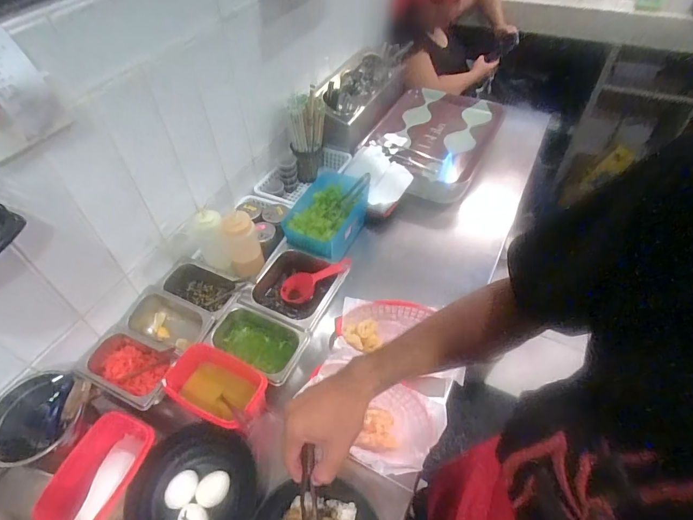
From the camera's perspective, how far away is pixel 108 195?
651 millimetres

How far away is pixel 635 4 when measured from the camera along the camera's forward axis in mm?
1671

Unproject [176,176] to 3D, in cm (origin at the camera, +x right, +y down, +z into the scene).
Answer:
(-32.9, -16.1, 76.7)

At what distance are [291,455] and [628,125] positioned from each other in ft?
6.94

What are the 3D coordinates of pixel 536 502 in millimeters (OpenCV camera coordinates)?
(166, 214, 364)

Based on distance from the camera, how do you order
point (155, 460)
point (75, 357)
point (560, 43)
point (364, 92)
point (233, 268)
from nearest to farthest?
1. point (155, 460)
2. point (75, 357)
3. point (233, 268)
4. point (364, 92)
5. point (560, 43)

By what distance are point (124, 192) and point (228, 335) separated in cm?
31.8

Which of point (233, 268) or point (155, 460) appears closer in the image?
point (155, 460)

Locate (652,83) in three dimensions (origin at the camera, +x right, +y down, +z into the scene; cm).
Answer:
(124.8, -72.0, 171.6)

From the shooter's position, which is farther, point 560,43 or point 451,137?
point 560,43

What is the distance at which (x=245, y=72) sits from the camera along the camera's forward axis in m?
1.12

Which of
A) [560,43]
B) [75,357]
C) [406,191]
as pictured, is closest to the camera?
[75,357]

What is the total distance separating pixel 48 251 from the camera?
590 millimetres

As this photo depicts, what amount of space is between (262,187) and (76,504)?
2.414 ft

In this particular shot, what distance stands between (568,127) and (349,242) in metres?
1.49

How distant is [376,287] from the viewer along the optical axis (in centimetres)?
94.1

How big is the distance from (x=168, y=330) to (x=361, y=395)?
0.52 meters

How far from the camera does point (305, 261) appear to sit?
2.780 feet

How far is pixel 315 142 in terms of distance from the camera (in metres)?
1.06

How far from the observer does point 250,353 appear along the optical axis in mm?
750

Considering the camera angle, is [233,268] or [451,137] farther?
[451,137]

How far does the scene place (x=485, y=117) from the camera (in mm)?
1252

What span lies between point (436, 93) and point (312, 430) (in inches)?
48.54
